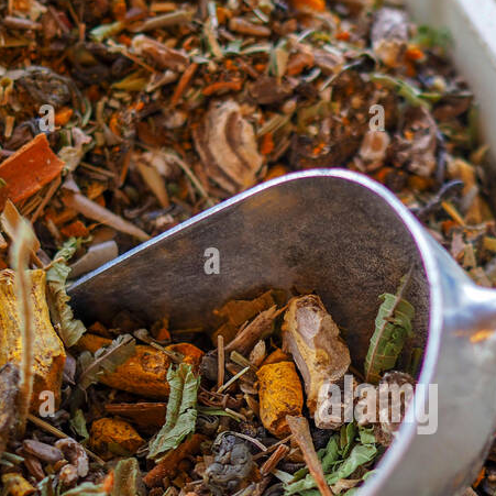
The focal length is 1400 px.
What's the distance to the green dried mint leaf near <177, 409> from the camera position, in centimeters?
roughly 29.5 cm

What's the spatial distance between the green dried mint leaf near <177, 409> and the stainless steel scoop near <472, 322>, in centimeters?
roughly 6.9 cm

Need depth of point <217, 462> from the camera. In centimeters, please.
roughly 28.9 cm

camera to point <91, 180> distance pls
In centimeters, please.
roughly 32.0 cm

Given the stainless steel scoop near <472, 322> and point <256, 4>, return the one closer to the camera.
the stainless steel scoop near <472, 322>

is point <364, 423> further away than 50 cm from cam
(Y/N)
N

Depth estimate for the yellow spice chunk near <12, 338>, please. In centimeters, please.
roughly 28.8 cm

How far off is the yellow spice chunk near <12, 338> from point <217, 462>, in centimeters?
roughly 4.9 cm

